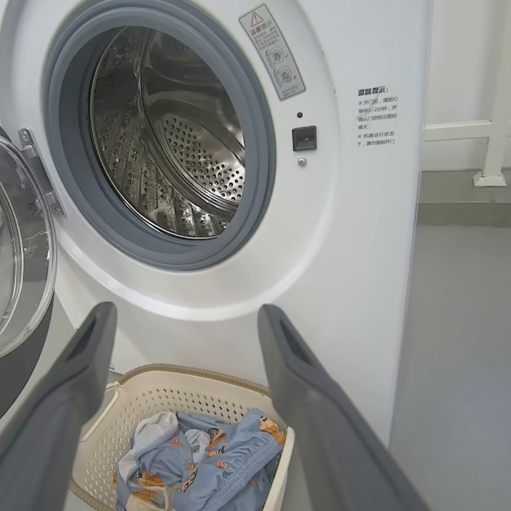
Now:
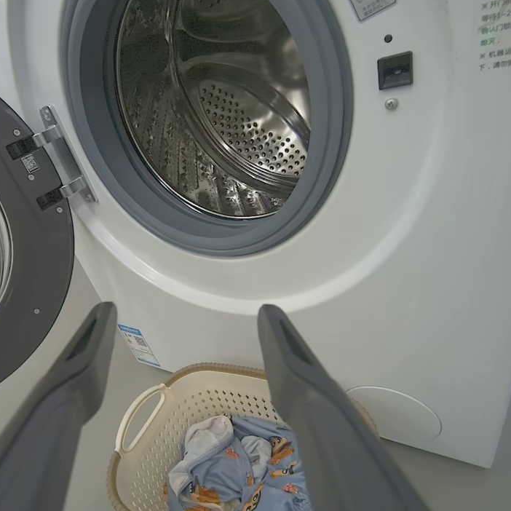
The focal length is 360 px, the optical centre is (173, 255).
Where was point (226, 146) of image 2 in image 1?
[184, 173]
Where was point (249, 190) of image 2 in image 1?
[202, 213]
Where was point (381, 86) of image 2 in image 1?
[295, 149]
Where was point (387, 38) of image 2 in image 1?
[299, 115]
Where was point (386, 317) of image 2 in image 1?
[301, 324]
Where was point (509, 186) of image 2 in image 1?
[380, 228]
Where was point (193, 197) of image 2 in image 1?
[152, 216]
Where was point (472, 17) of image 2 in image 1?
[353, 109]
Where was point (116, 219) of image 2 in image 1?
[82, 232]
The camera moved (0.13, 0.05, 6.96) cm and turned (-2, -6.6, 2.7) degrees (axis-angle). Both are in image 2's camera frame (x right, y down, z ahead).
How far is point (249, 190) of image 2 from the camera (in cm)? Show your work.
Match in image 1: (202, 213)
Lens distortion: small
With the camera's turn undone = (202, 213) rotated by (2, 6.6, -2.7) degrees = (242, 197)
Parallax in x = 242 - 249 = -7 px, too small to triangulate
Estimated depth ≈ 66.4 cm
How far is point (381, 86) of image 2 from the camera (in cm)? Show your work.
Match in image 1: (295, 149)
Lens distortion: too large to triangulate
Estimated depth ≈ 24.6 cm
